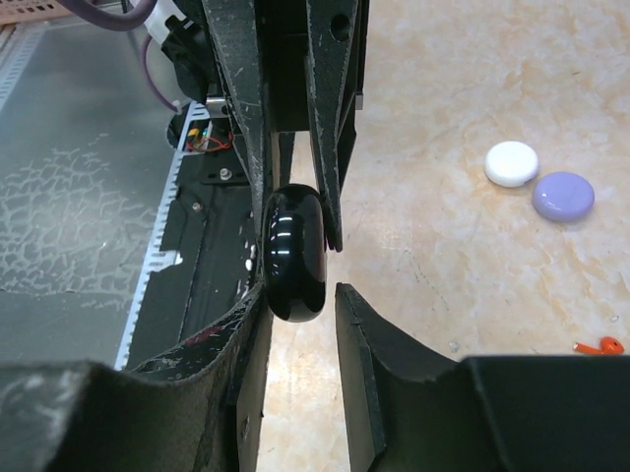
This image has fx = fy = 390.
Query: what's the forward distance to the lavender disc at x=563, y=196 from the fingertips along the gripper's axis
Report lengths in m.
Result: 0.169 metres
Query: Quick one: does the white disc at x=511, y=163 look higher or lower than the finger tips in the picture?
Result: higher
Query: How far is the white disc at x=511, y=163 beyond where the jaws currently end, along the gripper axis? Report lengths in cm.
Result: 21.1 centimetres
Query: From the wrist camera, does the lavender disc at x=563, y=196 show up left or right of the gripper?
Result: right
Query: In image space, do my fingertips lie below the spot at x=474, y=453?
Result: no
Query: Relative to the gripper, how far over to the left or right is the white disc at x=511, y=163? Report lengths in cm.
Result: right 19.3 centimetres
